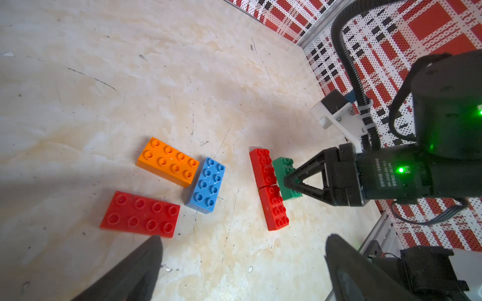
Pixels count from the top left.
To keep a tool well away from the blue brick located at (206,184), on which side of the green brick located at (281,170) should it wait, right or left in the image?
Answer: right
Would a person facing the camera see the blue brick located at (206,184) to the right of the green brick located at (281,170)?
Answer: yes
Would swinging the camera left bring the orange brick located at (167,161) closer to the middle of the image?
Answer: yes
